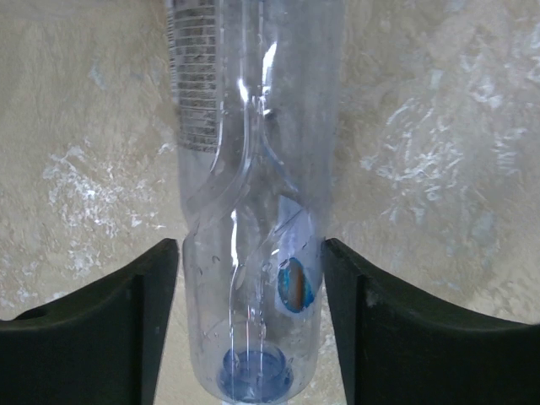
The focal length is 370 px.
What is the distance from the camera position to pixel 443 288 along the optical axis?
0.571 ft

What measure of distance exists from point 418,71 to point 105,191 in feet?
0.488

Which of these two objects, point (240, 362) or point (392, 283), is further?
point (240, 362)

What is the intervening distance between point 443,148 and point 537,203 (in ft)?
0.155

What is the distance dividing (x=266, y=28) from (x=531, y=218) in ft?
0.450

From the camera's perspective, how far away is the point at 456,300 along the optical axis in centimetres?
17.5

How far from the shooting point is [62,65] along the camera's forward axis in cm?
15.7

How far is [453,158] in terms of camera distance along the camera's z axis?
15.4 centimetres

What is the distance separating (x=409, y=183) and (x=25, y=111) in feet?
0.585

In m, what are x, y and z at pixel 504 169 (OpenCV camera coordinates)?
(0.097, -0.014, 0.154)

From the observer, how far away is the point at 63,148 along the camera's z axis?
0.170m

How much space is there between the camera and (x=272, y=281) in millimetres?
129

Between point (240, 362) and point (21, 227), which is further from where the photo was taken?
point (21, 227)

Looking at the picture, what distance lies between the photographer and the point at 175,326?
0.198 meters

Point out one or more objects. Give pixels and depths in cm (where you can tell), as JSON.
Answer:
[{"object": "beige mottled tabletop", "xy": [463, 169], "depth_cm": 15.5}, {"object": "clear dented plastic bottle", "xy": [254, 152]}]

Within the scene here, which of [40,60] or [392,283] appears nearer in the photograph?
[392,283]

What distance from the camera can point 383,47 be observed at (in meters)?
0.143

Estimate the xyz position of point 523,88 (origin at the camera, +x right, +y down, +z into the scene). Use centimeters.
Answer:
(9.7, -4.4, 14.3)
